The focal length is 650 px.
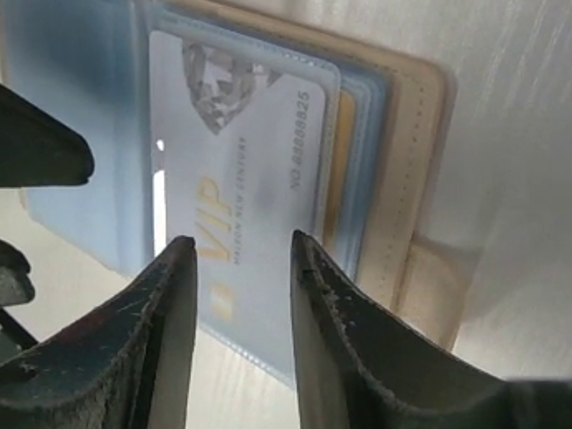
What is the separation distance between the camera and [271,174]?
16.2cm

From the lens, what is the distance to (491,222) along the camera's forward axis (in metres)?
0.14

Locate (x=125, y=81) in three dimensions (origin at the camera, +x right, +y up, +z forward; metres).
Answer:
(-0.047, 0.039, 0.185)

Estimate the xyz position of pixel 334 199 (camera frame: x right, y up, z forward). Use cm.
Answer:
(1.1, 0.4, 15.3)

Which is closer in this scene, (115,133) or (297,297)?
(297,297)

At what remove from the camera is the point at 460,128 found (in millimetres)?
131

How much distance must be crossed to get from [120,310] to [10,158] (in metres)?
0.10

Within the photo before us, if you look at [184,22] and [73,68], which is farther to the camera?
[73,68]

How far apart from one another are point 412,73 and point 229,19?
5.0 centimetres

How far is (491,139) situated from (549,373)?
0.172 feet

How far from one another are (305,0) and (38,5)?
103 millimetres

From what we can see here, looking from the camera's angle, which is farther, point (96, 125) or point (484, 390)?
point (96, 125)

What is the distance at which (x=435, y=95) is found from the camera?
0.13 m

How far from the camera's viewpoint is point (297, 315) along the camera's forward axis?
0.13 m

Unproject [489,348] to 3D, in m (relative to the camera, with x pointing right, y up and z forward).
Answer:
(0.045, -0.030, 0.149)

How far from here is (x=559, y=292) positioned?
13.3cm

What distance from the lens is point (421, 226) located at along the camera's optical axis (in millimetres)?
145

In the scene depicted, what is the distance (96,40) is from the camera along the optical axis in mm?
187

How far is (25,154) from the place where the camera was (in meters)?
0.18

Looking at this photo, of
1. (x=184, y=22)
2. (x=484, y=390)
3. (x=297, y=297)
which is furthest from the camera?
(x=184, y=22)

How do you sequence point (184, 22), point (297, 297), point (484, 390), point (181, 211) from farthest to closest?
1. point (181, 211)
2. point (184, 22)
3. point (297, 297)
4. point (484, 390)

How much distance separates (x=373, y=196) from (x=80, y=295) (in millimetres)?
160

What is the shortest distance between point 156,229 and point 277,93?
0.07 meters
